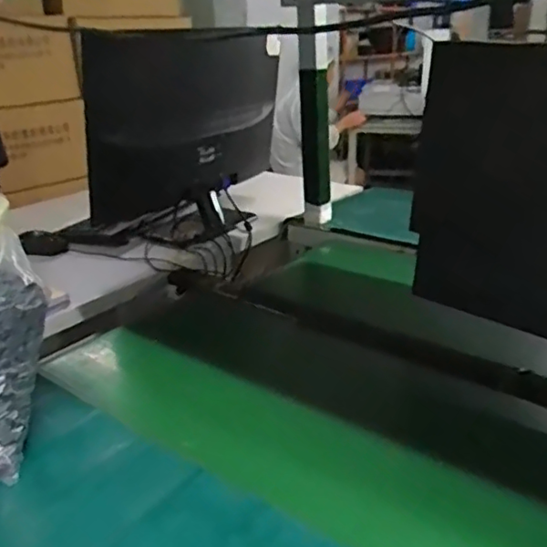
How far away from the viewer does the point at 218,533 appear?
0.471 metres

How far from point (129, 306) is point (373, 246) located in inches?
19.06

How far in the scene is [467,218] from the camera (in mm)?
727

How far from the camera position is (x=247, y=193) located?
49.90 inches

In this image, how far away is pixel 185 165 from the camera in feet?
3.689

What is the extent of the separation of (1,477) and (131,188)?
654 millimetres

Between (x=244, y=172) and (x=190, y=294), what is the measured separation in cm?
35.3

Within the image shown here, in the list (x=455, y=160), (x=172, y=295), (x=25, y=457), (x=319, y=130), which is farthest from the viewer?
(x=319, y=130)

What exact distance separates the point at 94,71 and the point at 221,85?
0.257 m

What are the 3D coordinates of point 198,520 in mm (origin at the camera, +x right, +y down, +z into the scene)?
(-62, 204, 486)

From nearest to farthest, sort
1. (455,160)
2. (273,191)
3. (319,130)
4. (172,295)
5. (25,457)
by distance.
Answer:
(25,457)
(455,160)
(172,295)
(319,130)
(273,191)

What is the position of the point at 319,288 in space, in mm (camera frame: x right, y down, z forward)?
(84, 27, 1065)

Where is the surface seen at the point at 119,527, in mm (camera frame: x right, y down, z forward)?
(-128, 212, 489)

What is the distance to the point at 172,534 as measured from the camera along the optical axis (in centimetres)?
47.6

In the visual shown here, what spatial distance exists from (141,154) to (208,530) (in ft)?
2.421

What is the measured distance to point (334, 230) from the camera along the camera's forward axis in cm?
119.4

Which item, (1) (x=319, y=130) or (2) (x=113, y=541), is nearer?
(2) (x=113, y=541)

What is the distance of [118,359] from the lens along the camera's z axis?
75.5 cm

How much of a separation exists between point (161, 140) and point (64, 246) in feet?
0.851

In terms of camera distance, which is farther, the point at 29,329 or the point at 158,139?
the point at 158,139

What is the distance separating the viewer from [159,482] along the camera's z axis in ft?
1.732

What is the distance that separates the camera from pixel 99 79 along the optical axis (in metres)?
0.903

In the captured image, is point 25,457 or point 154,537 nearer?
point 154,537
